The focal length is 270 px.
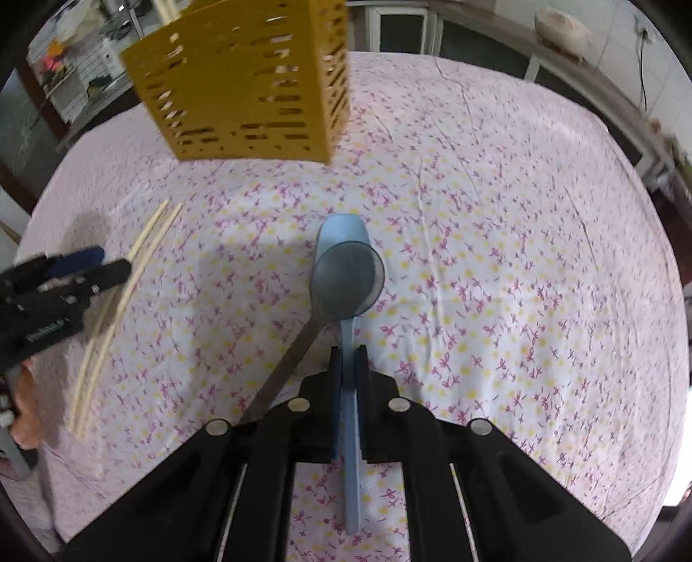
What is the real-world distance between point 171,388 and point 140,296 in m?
0.07

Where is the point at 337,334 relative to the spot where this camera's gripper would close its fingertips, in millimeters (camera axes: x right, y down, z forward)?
(-6, -11, 3)

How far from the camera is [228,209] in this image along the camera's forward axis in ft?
0.54

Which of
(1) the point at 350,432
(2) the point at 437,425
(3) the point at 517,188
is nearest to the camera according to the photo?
(2) the point at 437,425

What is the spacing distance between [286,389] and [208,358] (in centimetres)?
4.8

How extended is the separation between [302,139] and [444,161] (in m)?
0.10

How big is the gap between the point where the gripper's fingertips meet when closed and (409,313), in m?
0.04

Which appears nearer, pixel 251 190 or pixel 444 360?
pixel 444 360

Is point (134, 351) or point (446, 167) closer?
point (134, 351)

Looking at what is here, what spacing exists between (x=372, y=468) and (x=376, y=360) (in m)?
0.06

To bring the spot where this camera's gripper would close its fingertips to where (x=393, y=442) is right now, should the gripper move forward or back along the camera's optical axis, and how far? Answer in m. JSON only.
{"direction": "back", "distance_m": 0.064}

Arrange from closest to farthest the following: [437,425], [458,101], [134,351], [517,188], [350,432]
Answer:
[437,425] < [350,432] < [134,351] < [517,188] < [458,101]

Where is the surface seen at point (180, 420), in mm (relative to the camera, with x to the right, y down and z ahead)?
(-95, 79, 115)

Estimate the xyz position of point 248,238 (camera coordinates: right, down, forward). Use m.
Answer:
(-0.061, -0.028, 0.156)

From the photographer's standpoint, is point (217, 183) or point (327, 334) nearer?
point (327, 334)

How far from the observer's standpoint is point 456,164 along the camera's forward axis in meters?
0.17

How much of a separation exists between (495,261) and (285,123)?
0.16m

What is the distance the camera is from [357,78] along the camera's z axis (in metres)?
0.23

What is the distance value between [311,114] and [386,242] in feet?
0.31

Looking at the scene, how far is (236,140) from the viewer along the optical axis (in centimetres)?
16.8

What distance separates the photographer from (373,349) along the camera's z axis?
0.420 feet

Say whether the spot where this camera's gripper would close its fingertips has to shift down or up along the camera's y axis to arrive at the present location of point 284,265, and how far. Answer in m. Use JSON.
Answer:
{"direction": "up", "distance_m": 0.047}

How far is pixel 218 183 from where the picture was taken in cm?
17.6

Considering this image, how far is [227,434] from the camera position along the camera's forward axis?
0.06m

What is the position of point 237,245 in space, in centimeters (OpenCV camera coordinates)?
(-6.8, -2.4, 15.4)

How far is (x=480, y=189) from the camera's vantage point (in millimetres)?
163

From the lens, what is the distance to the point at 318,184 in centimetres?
16.9
